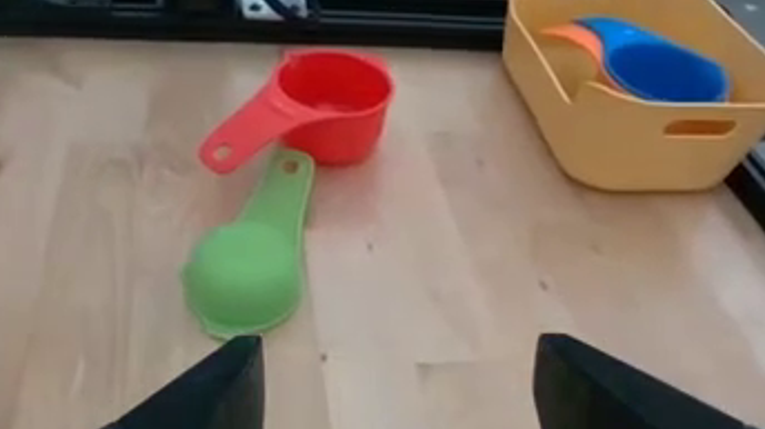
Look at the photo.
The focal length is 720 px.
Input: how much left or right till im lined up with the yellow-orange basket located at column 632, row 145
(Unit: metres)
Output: 0.174 metres to the right
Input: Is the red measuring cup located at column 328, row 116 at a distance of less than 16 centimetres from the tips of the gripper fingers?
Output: No
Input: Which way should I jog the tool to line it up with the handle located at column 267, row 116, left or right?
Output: Left
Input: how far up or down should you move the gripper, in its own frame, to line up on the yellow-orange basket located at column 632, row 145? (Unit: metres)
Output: 0.043 metres down
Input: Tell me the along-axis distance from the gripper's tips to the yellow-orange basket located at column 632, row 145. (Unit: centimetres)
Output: ~33.3 centimetres
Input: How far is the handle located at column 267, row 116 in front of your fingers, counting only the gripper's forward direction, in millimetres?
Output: ~320 millimetres
